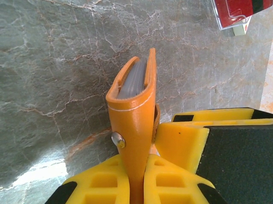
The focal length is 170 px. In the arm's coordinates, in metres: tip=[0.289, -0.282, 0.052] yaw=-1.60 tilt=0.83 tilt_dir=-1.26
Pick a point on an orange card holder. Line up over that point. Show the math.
Orange card holder: at (133, 112)
Going straight down, the gripper lands at: (96, 142)
Error right in the image ≈ -0.020 m (as if seen from straight overhead; perspective puts the point's pixel right of the landing spot)
Error up in the image ≈ 0.037 m
Image right, in the arm's axes = (cos(yaw), sin(yaw)) = (cos(-1.60), sin(-1.60)) = (-0.029, -1.000)
Image up, in the arm's axes = (-sin(yaw), cos(yaw)) = (1.000, -0.029)
Move = error right × image right + error up × image up = -0.020 × (-0.029, -1.000) + 0.037 × (1.000, -0.029) = (0.038, 0.019) m
Target = tip + move = (0.289, -0.282) + (0.038, 0.019) = (0.327, -0.263) m
Length of the move = √(0.038² + 0.019²) = 0.042 m
Lined up already (within 0.02 m)? 0.042 ≥ 0.02, so no
